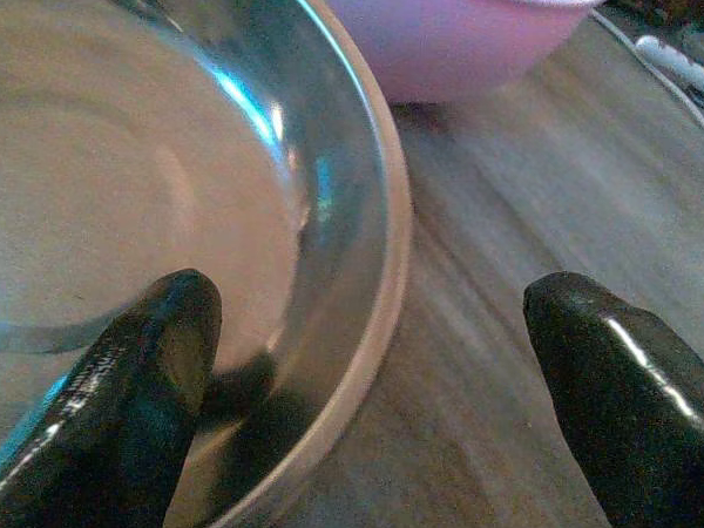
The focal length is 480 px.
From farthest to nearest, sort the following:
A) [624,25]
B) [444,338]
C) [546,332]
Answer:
[624,25] → [444,338] → [546,332]

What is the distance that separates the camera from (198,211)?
5.00 inches

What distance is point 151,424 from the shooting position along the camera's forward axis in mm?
66

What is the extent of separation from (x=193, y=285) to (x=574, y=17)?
4.87 inches

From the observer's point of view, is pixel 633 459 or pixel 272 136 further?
pixel 272 136

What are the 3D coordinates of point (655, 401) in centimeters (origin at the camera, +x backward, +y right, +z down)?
(-6.4, 4.0, 1.8)

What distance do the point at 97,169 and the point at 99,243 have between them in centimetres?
2.2

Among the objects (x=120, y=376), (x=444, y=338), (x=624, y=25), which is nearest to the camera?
(x=120, y=376)

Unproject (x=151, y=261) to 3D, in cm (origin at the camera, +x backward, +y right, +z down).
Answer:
(-11.5, -4.9, -0.1)

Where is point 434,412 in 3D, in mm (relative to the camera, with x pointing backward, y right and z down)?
(-112, 19, 35)

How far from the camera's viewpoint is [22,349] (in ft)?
0.325

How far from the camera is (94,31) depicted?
0.138 metres

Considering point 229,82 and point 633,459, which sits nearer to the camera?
point 633,459

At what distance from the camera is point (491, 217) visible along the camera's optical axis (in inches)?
6.20

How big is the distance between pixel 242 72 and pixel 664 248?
0.162m

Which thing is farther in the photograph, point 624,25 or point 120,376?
point 624,25

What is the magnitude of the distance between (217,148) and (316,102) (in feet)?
0.107

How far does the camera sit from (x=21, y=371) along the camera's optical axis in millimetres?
97

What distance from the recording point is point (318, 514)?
3.65 inches

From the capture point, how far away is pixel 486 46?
0.130 m

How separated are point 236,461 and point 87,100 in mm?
108

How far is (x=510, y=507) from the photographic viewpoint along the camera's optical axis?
102 millimetres

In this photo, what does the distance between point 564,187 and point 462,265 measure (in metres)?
0.070
